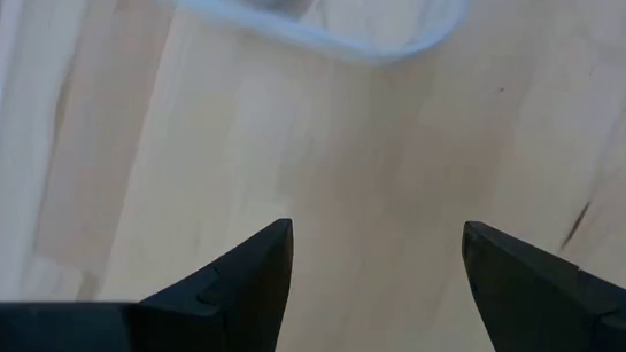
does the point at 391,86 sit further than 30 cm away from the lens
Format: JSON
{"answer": false}
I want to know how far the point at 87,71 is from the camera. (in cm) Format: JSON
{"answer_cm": 21.4}
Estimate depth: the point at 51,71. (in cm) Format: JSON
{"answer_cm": 21.7}
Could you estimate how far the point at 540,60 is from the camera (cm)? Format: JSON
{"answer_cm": 17.9}
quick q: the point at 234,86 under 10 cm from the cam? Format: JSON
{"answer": false}
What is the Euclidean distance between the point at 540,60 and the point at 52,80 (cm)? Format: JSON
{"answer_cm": 26.5}
